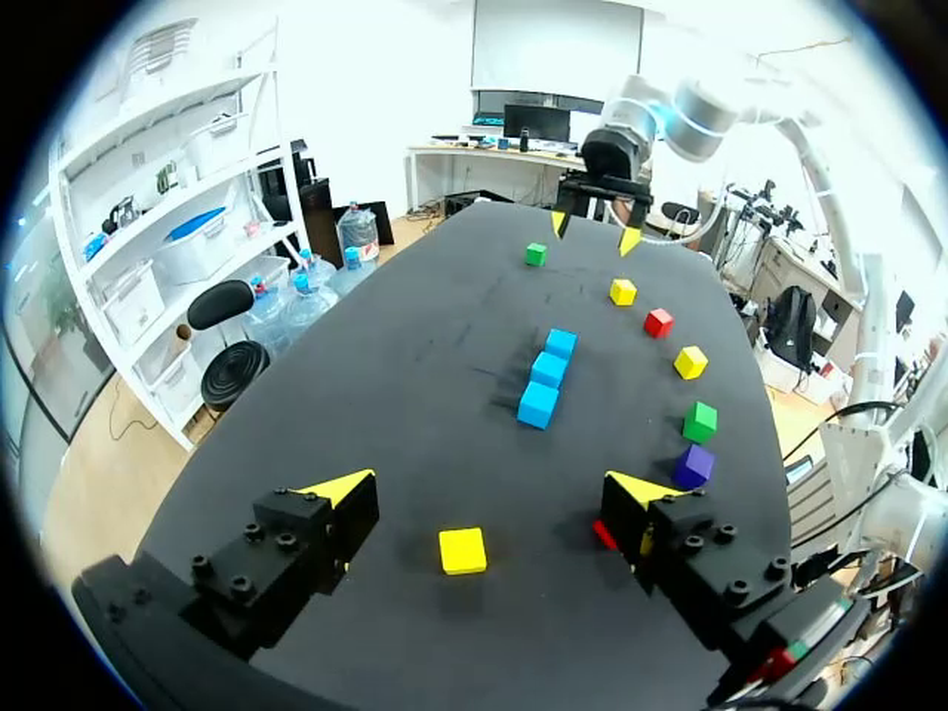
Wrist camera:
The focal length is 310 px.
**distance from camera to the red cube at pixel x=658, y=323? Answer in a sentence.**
The range from the camera to the red cube at pixel x=658, y=323 is 39.4 cm.

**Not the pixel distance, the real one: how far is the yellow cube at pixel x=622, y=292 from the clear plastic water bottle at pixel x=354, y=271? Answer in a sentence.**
The real-world distance between the yellow cube at pixel x=622, y=292 and the clear plastic water bottle at pixel x=354, y=271 is approximately 119.2 cm.

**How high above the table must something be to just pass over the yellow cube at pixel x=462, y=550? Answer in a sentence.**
The top of the yellow cube at pixel x=462, y=550 is 3.0 cm above the table.

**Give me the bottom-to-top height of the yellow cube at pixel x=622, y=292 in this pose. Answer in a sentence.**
In this pose, the height of the yellow cube at pixel x=622, y=292 is 3.1 cm.

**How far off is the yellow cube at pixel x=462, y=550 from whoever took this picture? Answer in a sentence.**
The distance between the lens and the yellow cube at pixel x=462, y=550 is 18.8 cm.

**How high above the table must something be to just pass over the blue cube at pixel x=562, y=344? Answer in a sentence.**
The top of the blue cube at pixel x=562, y=344 is 3.0 cm above the table.

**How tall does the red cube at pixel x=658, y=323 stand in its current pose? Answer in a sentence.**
The red cube at pixel x=658, y=323 rises 3.0 cm from the table.

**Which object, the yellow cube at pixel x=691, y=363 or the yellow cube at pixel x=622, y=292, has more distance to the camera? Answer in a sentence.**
Of the yellow cube at pixel x=691, y=363 and the yellow cube at pixel x=622, y=292, the more distant from the viewpoint is the yellow cube at pixel x=622, y=292.

